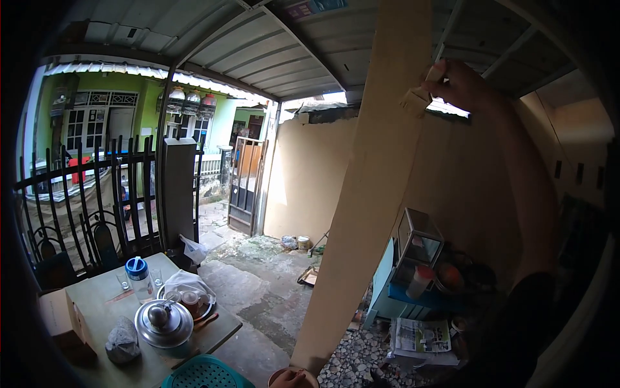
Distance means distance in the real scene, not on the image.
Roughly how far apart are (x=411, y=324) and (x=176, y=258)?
7.830 ft

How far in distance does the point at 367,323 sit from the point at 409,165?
199.1 cm

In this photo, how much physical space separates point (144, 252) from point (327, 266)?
1.975 m

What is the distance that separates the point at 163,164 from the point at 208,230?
313.7 cm

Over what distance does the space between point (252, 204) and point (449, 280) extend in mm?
3565

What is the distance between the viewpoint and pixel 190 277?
868 mm

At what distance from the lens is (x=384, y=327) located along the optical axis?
1737mm

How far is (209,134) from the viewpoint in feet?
18.582

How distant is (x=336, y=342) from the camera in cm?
51.7

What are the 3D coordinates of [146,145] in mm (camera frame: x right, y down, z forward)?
(-1447, -371, 1184)

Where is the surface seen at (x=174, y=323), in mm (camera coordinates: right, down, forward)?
(-545, 513, 470)

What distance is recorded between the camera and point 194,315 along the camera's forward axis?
698 millimetres

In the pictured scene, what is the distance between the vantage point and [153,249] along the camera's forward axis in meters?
1.441

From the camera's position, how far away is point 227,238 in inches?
152.23

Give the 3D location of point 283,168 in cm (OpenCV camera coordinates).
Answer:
(-58.1, -34.8, 332.2)

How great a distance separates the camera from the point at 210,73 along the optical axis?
1.697 meters

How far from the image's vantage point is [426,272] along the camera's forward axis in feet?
4.461
